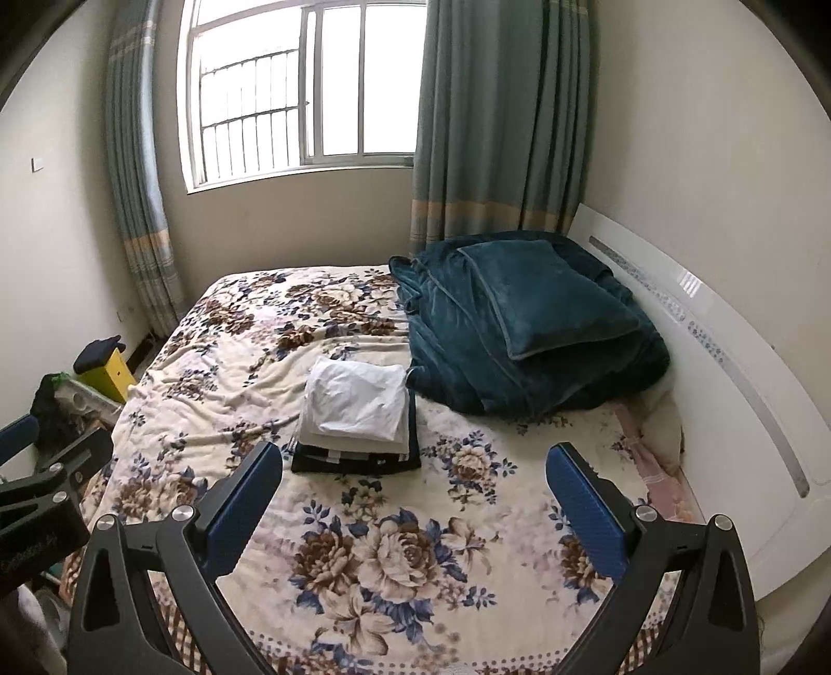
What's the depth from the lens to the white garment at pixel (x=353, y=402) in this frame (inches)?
30.3 inches from the camera.
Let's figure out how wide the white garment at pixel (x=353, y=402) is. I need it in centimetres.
About 25.3 centimetres, judging by the image.
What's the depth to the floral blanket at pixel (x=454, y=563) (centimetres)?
It's about 61.0 centimetres away.
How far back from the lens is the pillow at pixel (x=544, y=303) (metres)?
About 0.879 metres from the camera.
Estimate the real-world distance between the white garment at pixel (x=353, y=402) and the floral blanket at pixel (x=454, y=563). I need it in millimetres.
Close to 460 millimetres.
